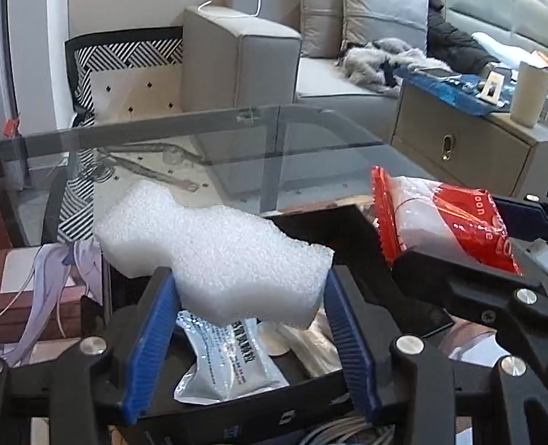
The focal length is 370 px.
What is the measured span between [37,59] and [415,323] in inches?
44.34

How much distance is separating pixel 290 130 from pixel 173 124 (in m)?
0.201

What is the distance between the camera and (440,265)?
0.374 feet

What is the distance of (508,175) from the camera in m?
0.657

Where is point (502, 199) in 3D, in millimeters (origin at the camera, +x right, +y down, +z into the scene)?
(111, -8, 152)

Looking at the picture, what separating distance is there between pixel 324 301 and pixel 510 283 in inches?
2.52

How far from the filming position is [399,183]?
154 mm

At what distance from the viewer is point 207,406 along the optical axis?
0.441 ft

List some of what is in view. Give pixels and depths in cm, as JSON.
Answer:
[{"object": "white foam block", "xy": [213, 255], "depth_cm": 12.1}]

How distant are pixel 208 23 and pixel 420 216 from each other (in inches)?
44.95

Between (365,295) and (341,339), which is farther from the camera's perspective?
(365,295)

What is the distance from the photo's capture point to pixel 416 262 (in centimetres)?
11.9

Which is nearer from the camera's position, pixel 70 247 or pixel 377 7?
pixel 70 247

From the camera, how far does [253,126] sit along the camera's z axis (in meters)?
0.589

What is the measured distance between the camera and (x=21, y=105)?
88.1 centimetres

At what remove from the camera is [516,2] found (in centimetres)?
187.5

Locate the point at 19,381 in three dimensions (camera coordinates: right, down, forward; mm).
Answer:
(-59, 40, 64)
